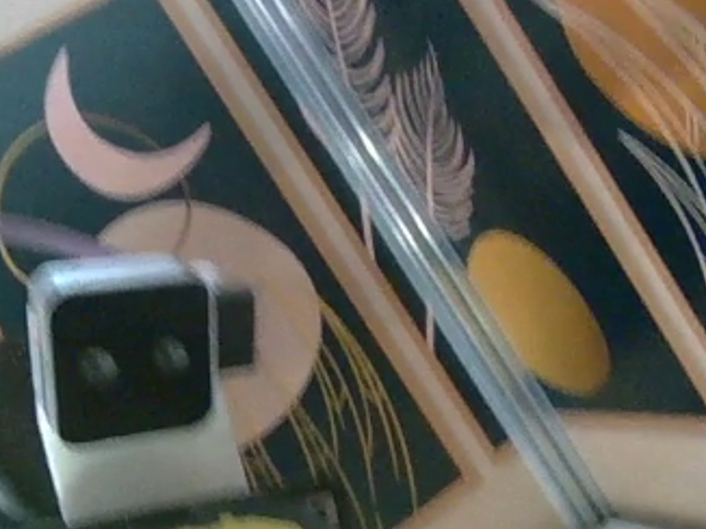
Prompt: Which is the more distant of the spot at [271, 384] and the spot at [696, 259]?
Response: The spot at [271, 384].

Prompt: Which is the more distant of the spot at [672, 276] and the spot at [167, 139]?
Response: The spot at [167, 139].

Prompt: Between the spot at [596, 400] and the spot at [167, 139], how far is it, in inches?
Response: Approximately 19.1 inches.

